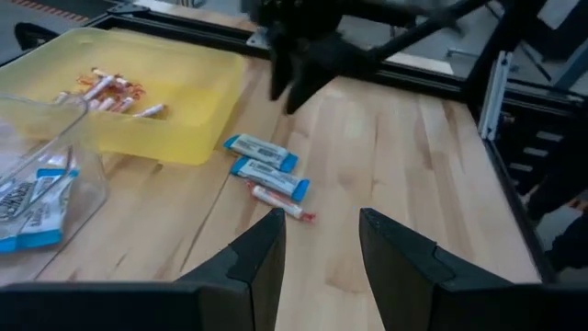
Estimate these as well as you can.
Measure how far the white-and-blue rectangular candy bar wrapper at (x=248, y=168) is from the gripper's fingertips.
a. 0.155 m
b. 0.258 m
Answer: b
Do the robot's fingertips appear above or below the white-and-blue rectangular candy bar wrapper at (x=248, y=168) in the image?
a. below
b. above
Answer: a
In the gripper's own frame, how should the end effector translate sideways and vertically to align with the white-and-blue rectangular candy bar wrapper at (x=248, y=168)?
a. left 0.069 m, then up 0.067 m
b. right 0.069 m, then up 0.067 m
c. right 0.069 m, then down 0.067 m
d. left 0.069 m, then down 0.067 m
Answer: d
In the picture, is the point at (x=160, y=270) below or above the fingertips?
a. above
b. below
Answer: b
